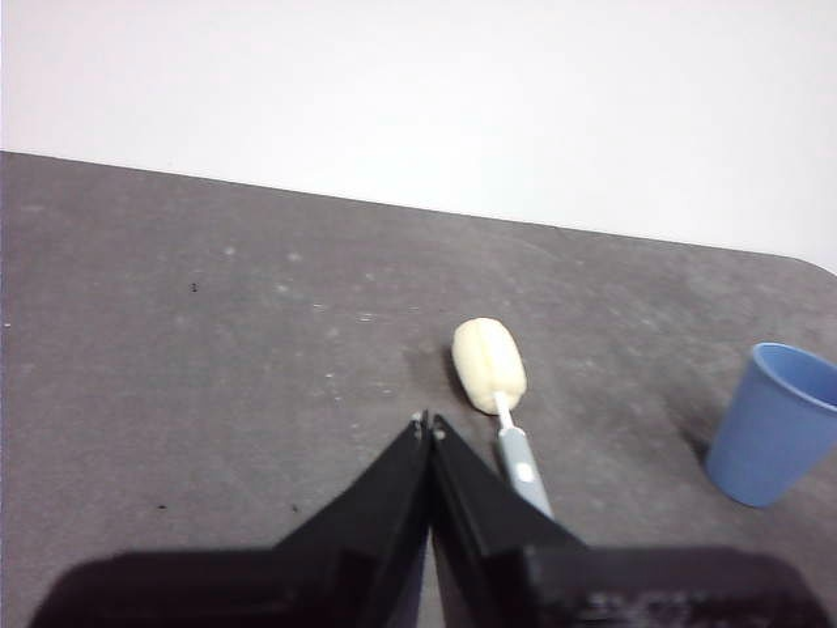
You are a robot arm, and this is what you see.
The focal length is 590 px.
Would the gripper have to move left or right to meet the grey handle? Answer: My answer: right.
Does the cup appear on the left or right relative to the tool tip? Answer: I'd say right.
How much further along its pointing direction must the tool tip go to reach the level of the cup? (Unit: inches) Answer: 9.7 inches ahead.
